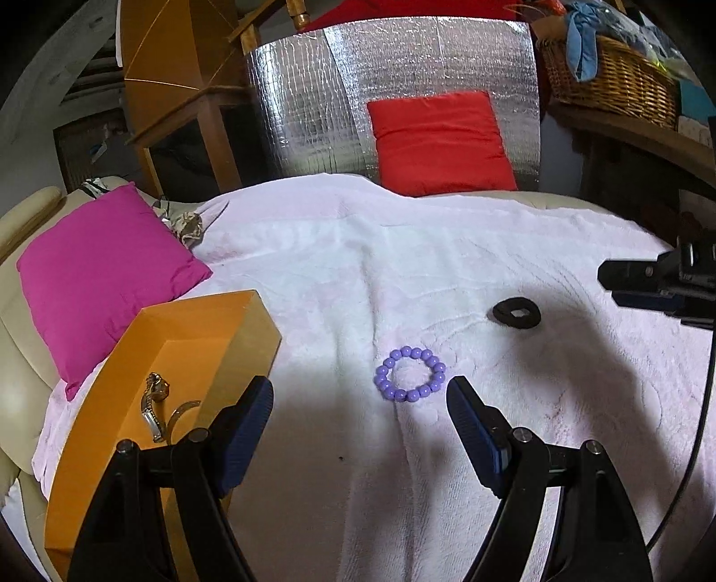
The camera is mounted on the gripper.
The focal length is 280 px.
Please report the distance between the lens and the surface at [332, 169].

The depth is 91.8 cm.

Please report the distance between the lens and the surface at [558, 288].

The depth is 25.0 cm.

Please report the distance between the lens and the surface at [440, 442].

The depth is 16.5 cm.

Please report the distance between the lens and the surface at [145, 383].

The depth is 25.8 cm.

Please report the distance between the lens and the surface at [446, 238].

The depth is 37.9 cm.

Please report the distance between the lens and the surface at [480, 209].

The depth is 44.9 cm.

